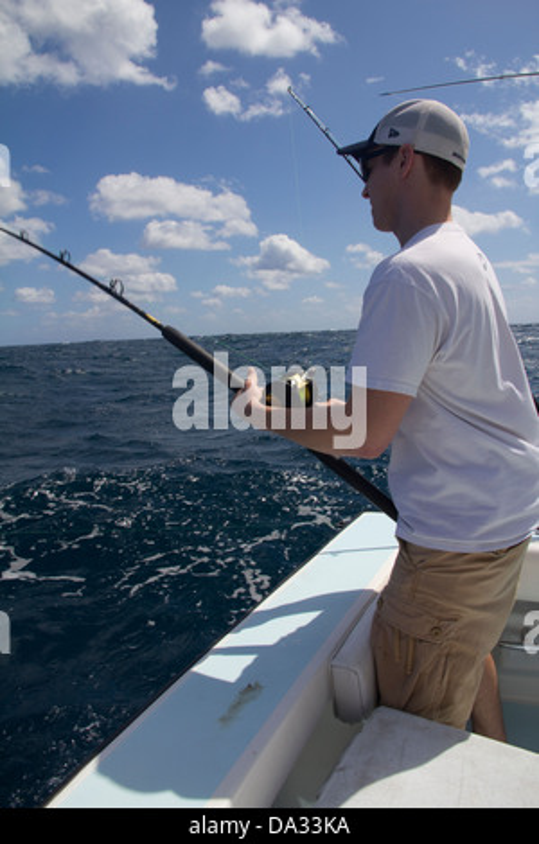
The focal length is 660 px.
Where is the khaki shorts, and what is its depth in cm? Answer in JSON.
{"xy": [441, 627], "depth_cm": 133.5}
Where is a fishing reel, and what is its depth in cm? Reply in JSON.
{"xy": [291, 392], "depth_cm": 157.7}
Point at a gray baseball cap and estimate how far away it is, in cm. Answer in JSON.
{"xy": [419, 131], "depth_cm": 129.4}
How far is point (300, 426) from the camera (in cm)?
131.5
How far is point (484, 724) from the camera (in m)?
1.556
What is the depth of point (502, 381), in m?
1.267
